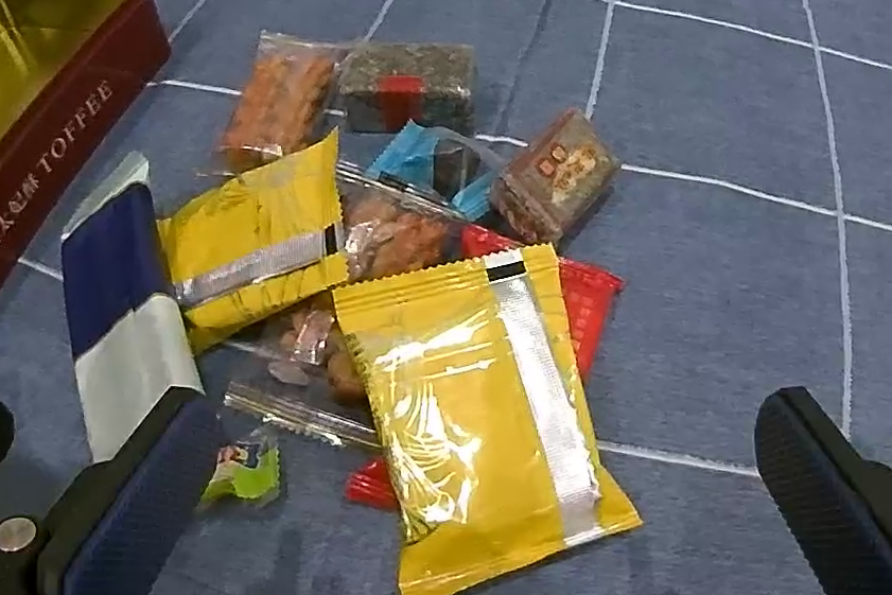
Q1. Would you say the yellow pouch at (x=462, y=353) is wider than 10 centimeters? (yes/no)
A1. no

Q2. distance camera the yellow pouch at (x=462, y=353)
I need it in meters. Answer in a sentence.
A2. The camera sees the yellow pouch at (x=462, y=353) at a depth of 0.193 meters.

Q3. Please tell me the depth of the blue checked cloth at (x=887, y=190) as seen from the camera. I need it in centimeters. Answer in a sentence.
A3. Measured from the camera, the blue checked cloth at (x=887, y=190) is 27.7 centimeters away.

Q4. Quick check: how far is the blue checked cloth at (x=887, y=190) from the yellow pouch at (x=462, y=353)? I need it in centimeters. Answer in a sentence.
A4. The Euclidean distance from the blue checked cloth at (x=887, y=190) to the yellow pouch at (x=462, y=353) measures 22.6 centimeters.

